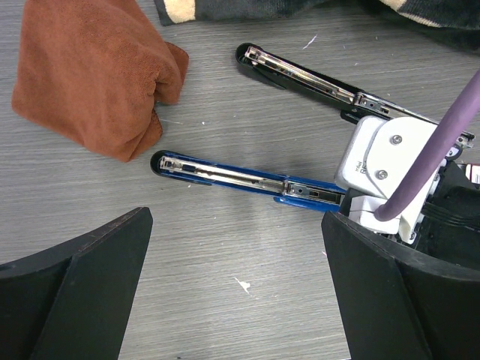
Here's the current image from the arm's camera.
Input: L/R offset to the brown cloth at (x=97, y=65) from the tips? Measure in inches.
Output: left: 4.7 inches
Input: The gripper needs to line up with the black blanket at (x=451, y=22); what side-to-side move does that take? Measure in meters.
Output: right: 0.194 meters
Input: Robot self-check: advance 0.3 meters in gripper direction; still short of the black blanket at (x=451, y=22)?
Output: no
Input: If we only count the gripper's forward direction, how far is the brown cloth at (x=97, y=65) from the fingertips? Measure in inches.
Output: 6.0 inches
